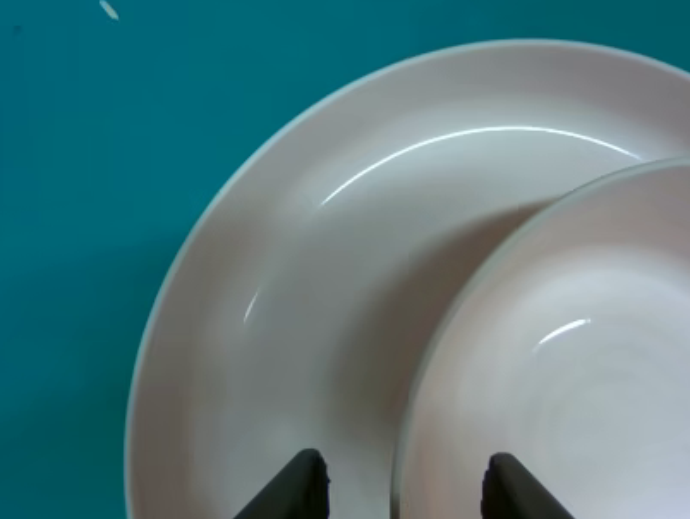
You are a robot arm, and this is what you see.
vertical offset of the plate near (254, 315) from the tool axis in the gripper frame?
=> Up by 0.006 m
how much to nudge the hand left or right for the bowl near (613, 399)
=> Right by 0.054 m
Would the hand remain short of the bowl near (613, 399) following a 0.1 m forward move along its axis? Answer yes or no.
=> No
I need the approach-axis distance from the fingertips to the plate near (254, 315).
=> Approximately 0.049 m
distance left right from fingers to the plate near (254, 315)?
=> Left by 0.037 m
